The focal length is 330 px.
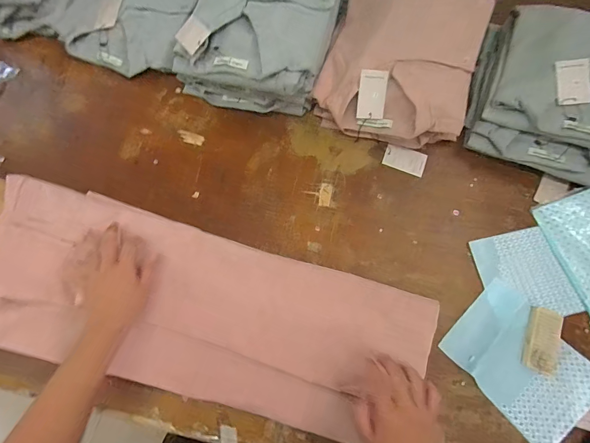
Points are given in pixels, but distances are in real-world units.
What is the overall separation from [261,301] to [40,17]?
70.3 centimetres

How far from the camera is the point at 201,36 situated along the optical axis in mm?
558

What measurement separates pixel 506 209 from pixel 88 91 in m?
0.833

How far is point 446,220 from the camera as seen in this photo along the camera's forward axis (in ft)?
1.988

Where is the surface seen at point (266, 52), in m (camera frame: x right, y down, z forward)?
(-0.046, -0.271, 0.523)

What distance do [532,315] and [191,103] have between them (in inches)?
28.88

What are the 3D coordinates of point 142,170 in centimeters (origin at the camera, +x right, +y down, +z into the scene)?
(-28.9, -9.7, 61.7)

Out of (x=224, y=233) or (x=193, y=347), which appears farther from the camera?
(x=224, y=233)

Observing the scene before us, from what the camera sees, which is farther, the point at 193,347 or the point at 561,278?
the point at 561,278

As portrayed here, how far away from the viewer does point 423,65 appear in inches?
22.16

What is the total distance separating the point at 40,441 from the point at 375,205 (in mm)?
554

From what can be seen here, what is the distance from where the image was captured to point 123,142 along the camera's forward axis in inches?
24.44

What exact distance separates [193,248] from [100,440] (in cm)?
118.0

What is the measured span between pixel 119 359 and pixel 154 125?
0.419 meters

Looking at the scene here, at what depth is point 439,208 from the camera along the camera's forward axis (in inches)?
24.12

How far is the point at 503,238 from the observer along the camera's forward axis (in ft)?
1.957

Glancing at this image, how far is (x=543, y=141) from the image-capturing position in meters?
0.592

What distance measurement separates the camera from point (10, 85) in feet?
2.092

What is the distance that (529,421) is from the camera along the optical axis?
519mm

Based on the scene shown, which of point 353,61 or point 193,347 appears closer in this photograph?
point 193,347

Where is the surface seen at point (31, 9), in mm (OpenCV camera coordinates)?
(-504, -406, 624)
